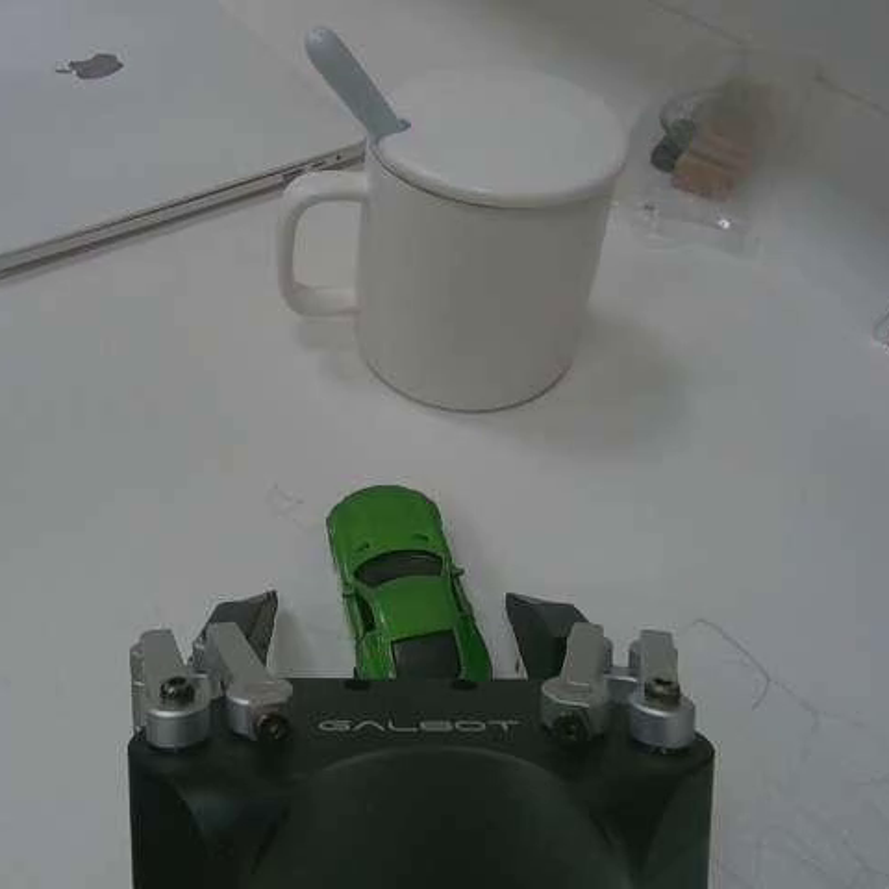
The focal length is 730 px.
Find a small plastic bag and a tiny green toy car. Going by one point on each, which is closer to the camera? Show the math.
Small plastic bag: at (719, 125), depth ≈ 39.2 cm
Tiny green toy car: at (410, 615), depth ≈ 20.5 cm
Depths: 20.5 < 39.2
Closer: tiny green toy car
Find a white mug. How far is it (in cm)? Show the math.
Pixel: (467, 297)
Edges: (278, 271), (589, 285)
Size in the image = √((589 - 278)² + (285 - 271)²) = 311 px
Actual size ≈ 11.2 cm
Depth = focal length · actual size / size in the image = 730 · 11.2 / 311 = 26.3 cm
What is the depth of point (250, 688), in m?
0.128
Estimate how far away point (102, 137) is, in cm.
39.0
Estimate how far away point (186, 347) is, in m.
0.305
